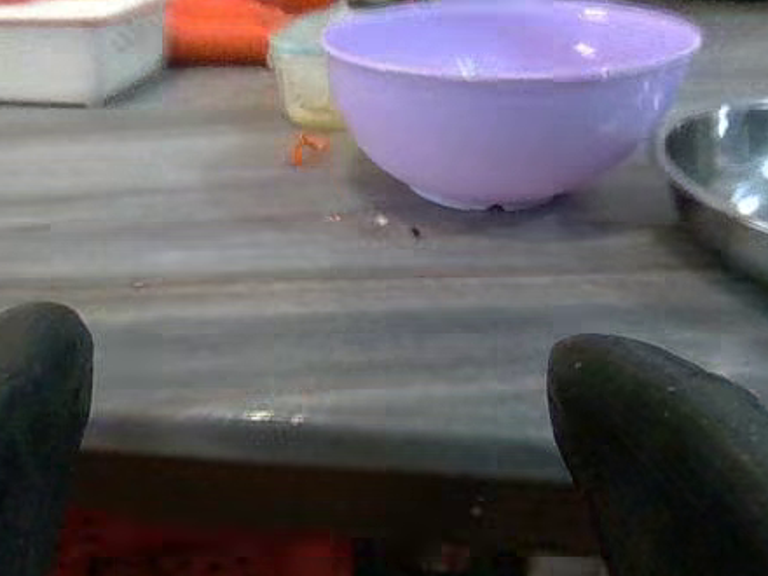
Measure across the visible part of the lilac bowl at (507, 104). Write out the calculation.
Real size ≈ 11.5 cm
Opposite edges: (336, 104), (671, 104)
Size in pixels = 671 - 336 = 335 px
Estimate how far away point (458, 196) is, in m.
0.267
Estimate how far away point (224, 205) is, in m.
0.306
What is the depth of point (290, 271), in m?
0.254
